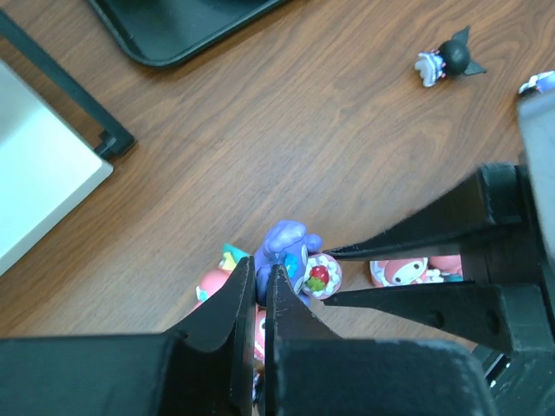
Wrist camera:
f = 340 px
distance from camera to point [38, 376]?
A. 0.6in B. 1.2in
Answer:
B.
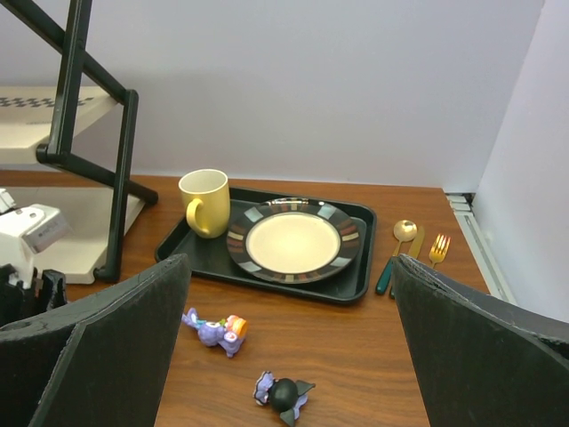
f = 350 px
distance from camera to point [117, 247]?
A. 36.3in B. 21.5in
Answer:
B.
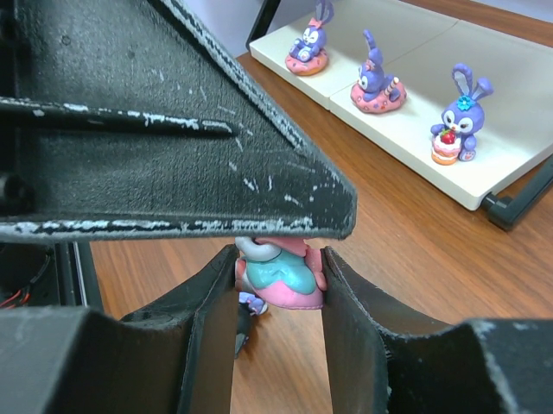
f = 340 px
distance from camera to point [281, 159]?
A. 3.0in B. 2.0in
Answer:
A.
